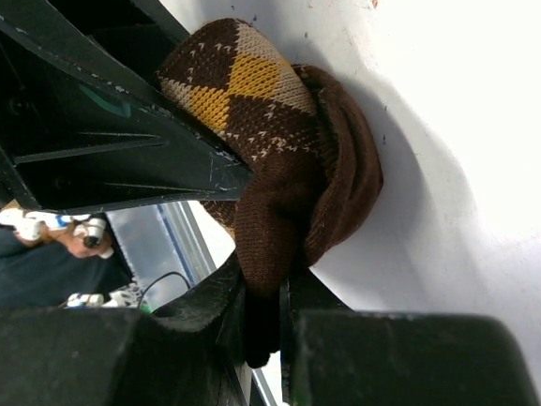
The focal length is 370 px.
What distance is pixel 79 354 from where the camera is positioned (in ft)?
0.106

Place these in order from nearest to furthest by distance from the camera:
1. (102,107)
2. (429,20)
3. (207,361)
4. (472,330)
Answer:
(472,330) → (207,361) → (429,20) → (102,107)

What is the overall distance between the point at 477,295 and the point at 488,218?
2.6 cm

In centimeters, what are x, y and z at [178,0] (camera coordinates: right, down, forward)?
(-4.9, -10.9, 19.8)

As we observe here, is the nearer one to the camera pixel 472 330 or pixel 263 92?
pixel 472 330

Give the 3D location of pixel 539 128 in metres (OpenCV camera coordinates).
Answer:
(0.059, -0.016, 0.078)

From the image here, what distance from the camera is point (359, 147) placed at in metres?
0.111

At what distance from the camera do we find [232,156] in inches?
4.59

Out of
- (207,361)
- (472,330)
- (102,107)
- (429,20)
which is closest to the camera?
(472,330)

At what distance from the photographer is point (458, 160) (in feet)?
0.317

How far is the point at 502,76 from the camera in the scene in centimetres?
8.1

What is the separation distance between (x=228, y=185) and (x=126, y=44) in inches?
2.28

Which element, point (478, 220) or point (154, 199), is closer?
point (478, 220)

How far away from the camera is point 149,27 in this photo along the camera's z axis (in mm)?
127

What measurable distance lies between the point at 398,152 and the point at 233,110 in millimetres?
52

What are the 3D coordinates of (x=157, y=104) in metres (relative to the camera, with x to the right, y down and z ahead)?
(-0.033, -0.029, 0.110)

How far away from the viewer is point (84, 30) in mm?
120

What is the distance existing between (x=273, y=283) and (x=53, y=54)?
84 millimetres

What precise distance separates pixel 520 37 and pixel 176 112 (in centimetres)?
9.0

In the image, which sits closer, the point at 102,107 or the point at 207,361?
the point at 207,361

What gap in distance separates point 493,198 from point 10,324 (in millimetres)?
101

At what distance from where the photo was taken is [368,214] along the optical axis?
0.122 meters

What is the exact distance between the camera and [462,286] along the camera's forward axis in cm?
11.0
